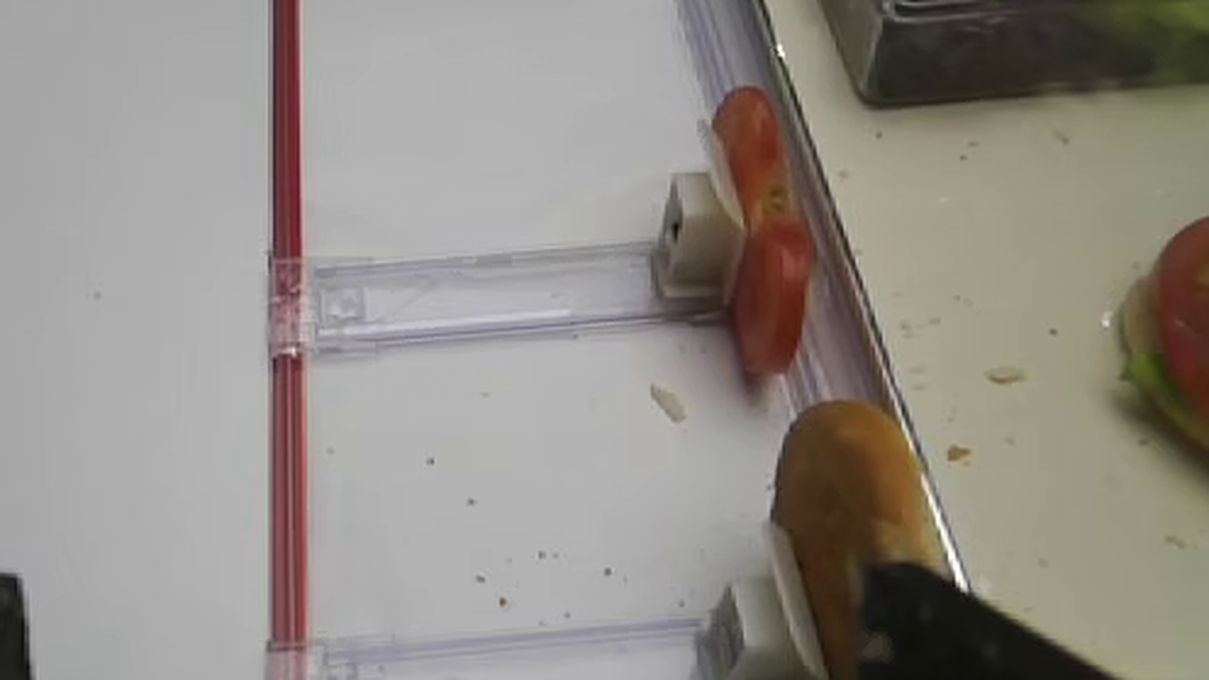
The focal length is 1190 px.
measured distance the red strip at (291,564) to the red tomato slice at (778,254) - 16.7 cm.
the red tomato slice at (778,254) long side - 4.9 cm.
sensor-to-red tomato slice at (778,254) distance - 34.2 cm.
the red strip at (291,564) z distance from camera - 35.2 cm.
